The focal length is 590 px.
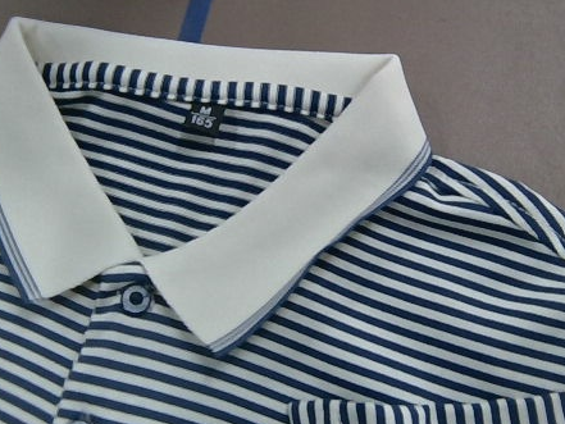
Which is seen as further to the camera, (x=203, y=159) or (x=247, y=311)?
(x=203, y=159)

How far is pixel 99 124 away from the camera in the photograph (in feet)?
0.799

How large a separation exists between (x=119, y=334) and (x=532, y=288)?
0.151 metres

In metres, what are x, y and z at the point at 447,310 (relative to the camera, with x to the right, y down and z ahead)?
(0.060, 0.036, 0.214)

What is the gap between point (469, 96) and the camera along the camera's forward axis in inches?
9.53

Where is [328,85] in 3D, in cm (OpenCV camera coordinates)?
(1.9, -5.1, 23.9)

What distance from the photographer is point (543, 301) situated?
8.34 inches

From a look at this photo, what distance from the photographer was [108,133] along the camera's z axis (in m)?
0.243

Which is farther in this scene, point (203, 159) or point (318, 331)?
point (203, 159)

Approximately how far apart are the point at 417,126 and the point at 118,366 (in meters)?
0.142

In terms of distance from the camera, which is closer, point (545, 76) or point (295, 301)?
point (295, 301)

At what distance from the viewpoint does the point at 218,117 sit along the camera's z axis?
238 millimetres

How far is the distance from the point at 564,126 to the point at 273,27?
0.417 ft

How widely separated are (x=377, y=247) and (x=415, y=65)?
0.081m

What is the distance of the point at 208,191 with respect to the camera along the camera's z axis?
23.4cm

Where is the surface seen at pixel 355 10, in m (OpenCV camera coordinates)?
(0.032, -0.087, 0.257)

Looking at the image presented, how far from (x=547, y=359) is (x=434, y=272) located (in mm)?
48

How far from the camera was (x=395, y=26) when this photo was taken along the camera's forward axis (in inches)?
9.99

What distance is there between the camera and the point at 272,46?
255mm

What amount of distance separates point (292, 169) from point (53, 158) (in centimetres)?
9.4

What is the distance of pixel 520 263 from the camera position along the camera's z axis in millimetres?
217
